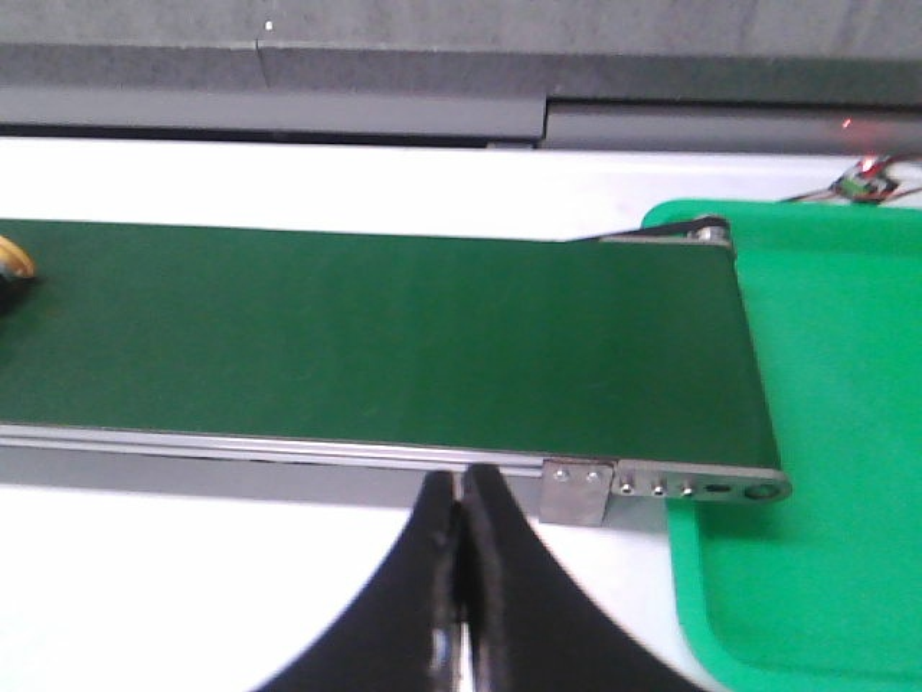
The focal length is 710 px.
[request] does the gripper need to shift right to line up with the green tray at 820,433
Return a boolean.
[reply] True
[request] Compute the depth of the green tray at 820,433 in camera coordinates. Give it in centimeters. Just the number.
[reply] 41.6
